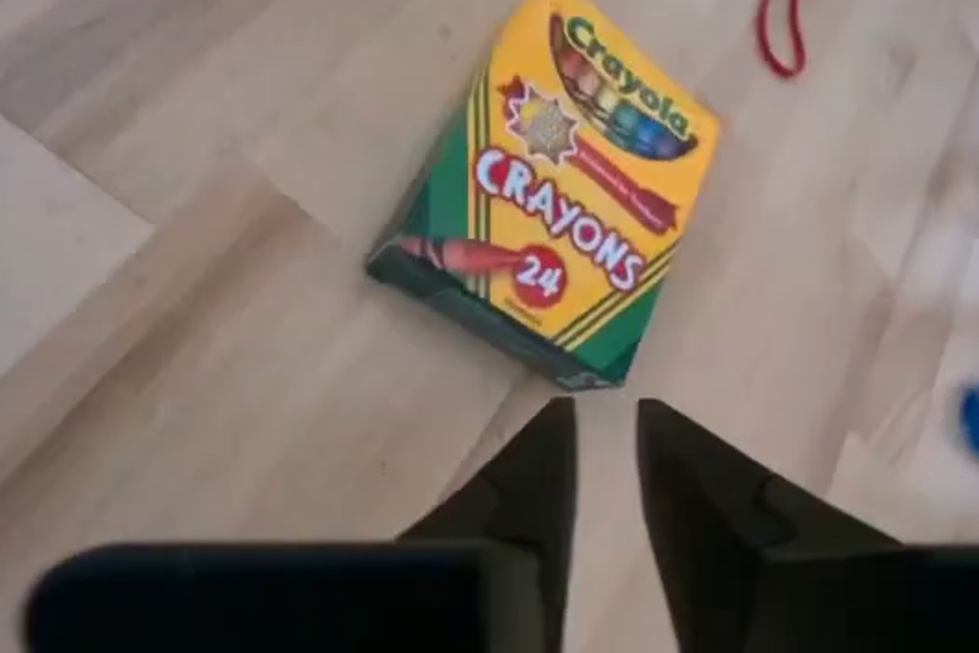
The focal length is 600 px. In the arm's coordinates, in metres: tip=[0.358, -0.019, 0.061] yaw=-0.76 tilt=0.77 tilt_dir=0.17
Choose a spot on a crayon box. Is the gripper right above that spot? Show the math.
Crayon box: at (526, 243)
Where the gripper would land: (472, 445)
Offset right in the image ≈ 0.001 m
Offset up in the image ≈ 0.049 m
Image right, in the arm's axes = (cos(yaw), sin(yaw)) = (cos(-0.76), sin(-0.76)) = (0.725, -0.689)
Image up, in the arm's axes = (-sin(yaw), cos(yaw)) = (0.689, 0.725)
Move = offset right × image right + offset up × image up = 0.001 × (0.725, -0.689) + 0.049 × (0.689, 0.725) = (0.034, 0.035) m
New position = tip + move = (0.358, -0.019) + (0.034, 0.035) = (0.392, 0.016) m
Distance to move = √(0.034² + 0.035²) = 0.049 m
Lined up (within 0.02 m)? 0.049 ≥ 0.02, so no
